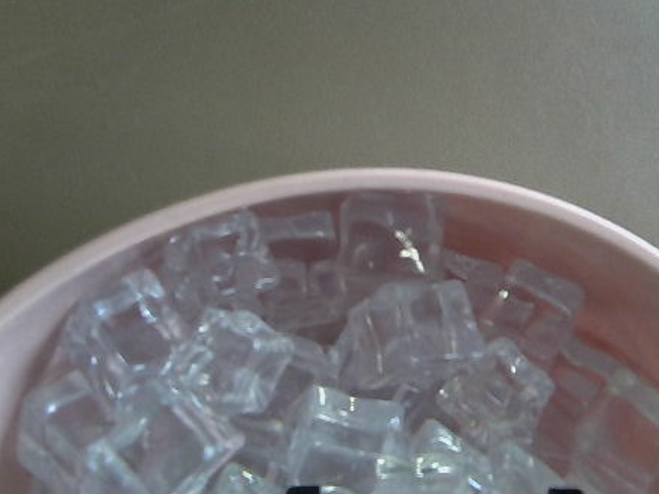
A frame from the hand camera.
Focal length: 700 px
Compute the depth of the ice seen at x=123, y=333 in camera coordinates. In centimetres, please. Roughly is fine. about 16 centimetres
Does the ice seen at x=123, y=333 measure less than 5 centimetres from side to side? yes
